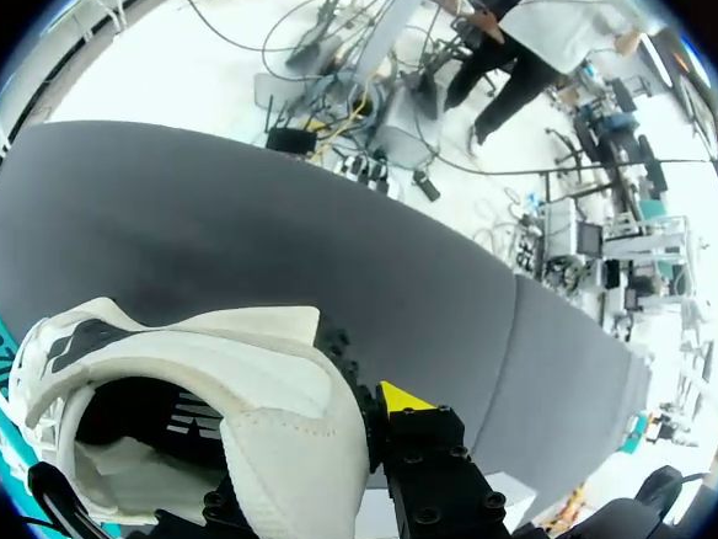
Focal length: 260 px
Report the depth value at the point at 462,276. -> 33.7 centimetres.
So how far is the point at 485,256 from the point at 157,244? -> 43.0 centimetres.
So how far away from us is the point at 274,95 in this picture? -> 80.4 centimetres.
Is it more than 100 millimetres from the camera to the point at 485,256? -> Yes.
